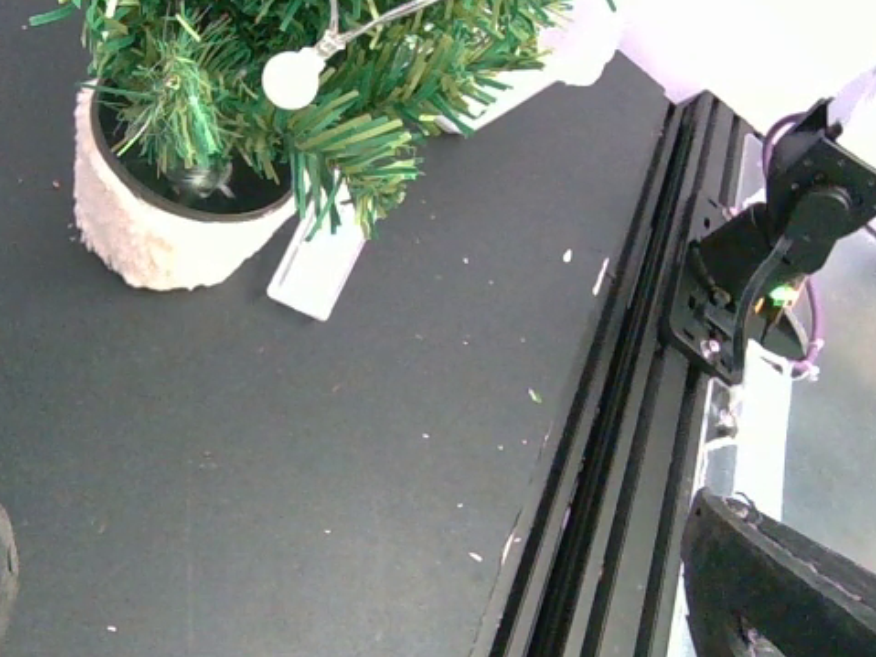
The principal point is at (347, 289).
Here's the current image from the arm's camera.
Starting at the gripper's fingertips, how far do you go along each camera axis (x right, y down, z forward) to get to the small white ball? Answer in cm as x, y, z.
(-1.5, -9.1, 9.9)
Estimate the offset from the camera to the pale tag in cm, expressed along x right, y down, z forward.
(-1.8, -1.0, 39.2)
